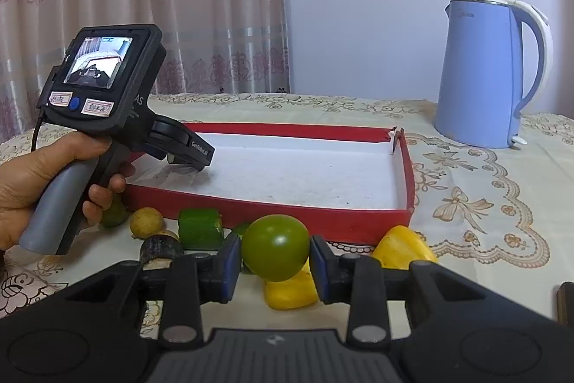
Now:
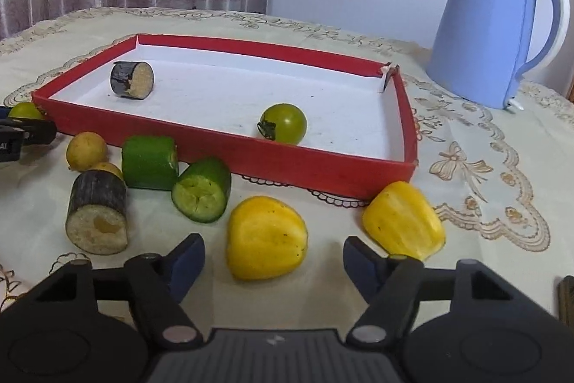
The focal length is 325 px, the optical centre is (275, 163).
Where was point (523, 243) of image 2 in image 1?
[520, 262]
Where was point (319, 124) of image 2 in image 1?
[336, 189]
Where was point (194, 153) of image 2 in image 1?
[235, 220]
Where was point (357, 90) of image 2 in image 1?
[370, 155]
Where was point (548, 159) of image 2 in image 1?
[551, 184]
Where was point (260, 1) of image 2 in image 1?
[283, 77]
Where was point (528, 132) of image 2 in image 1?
[532, 164]
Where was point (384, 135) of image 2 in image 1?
[393, 191]
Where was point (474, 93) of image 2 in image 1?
[479, 138]
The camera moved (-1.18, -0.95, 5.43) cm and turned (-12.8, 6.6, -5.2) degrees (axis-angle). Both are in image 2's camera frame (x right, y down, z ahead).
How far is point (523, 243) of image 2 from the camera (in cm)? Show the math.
Same point in image 1: (520, 262)
Lens distortion: too large to triangulate
Estimated depth ≈ 17.9 cm
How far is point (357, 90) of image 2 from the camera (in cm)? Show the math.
Same point in image 1: (370, 155)
Lens distortion: small
With the camera's turn undone = (370, 155) rotated by (12.8, -6.6, 5.2) degrees = (336, 89)
Parallax in x = 336 − 357 = -21 px
Pixels from centre = 336 − 275 = 61 px
Depth = (focal length × move right − pixels from centre × move ahead) / parallax = (325 × (-1.18) − 61 × 5.43) / (-21) = (-383.5 − 331.23) / (-21) = -714.73 / (-21) = 34.0 cm
